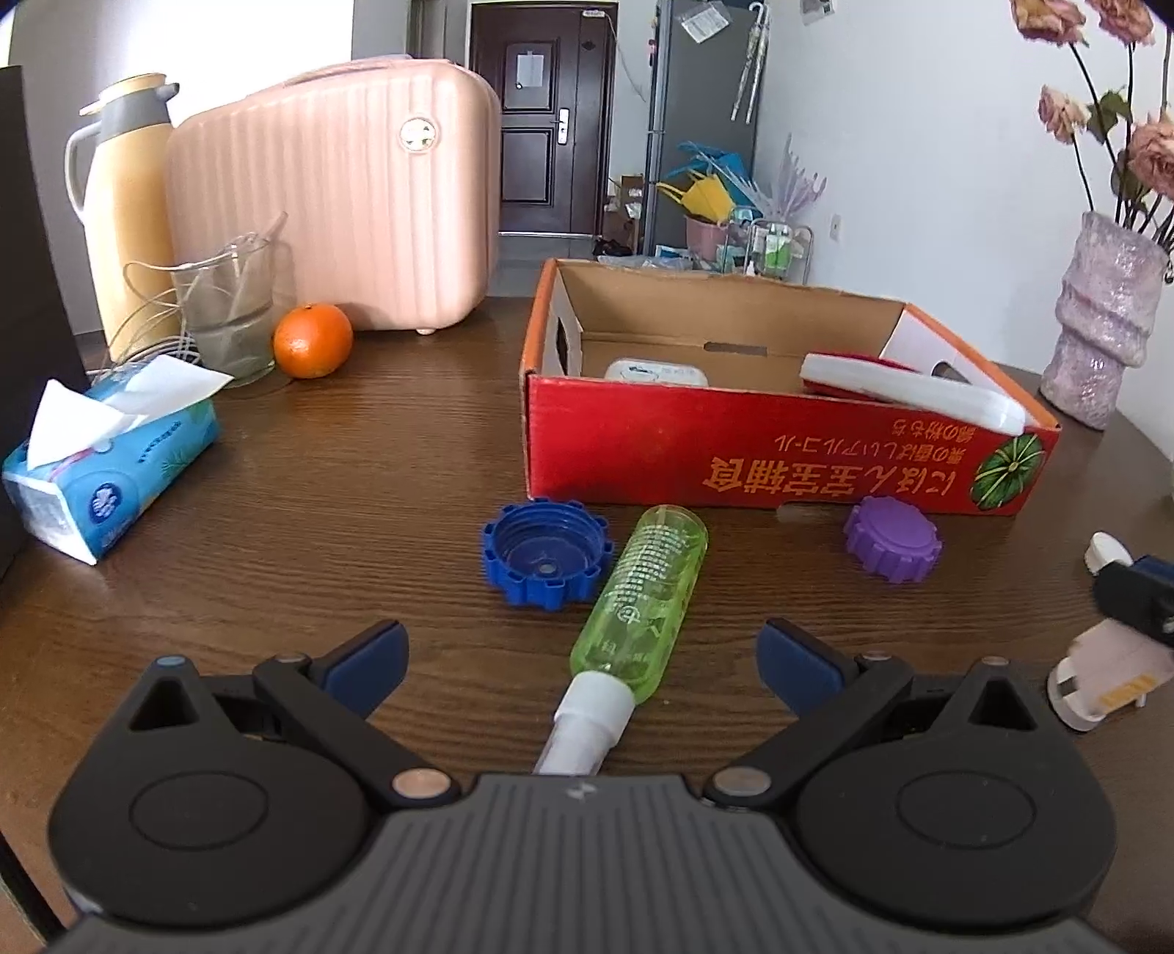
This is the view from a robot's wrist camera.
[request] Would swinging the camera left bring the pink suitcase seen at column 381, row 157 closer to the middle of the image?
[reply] yes
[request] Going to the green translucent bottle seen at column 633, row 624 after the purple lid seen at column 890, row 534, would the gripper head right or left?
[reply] left
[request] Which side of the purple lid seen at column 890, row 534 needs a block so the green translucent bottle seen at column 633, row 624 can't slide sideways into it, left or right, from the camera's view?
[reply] left
